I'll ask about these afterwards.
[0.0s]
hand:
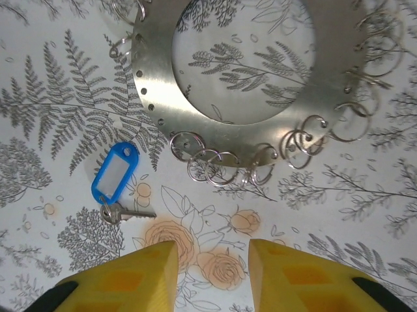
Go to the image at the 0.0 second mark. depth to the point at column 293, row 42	15 cm
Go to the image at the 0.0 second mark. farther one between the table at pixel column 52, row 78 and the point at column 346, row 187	the table at pixel column 52, row 78
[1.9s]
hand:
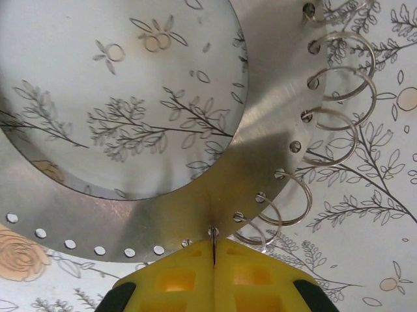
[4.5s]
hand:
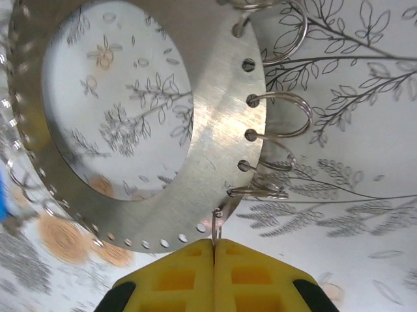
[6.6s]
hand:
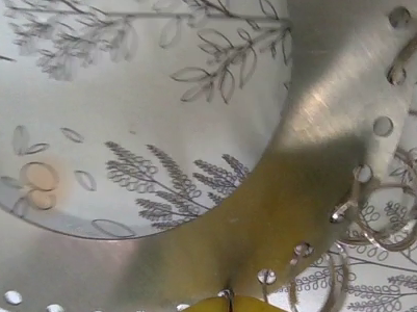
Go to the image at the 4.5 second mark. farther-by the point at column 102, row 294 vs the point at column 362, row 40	9 cm
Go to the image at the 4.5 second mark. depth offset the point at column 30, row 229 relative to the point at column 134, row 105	6 cm
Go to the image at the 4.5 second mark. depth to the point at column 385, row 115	9 cm
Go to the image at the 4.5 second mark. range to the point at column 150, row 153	12 cm
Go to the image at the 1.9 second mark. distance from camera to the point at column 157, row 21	8 cm
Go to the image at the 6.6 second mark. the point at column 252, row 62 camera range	9 cm
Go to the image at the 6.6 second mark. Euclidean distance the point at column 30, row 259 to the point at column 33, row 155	3 cm
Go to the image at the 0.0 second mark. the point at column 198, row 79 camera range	16 cm
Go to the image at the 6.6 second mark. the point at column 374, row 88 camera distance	9 cm
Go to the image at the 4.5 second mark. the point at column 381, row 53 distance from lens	8 cm
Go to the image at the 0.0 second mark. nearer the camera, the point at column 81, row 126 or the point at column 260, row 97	the point at column 260, row 97
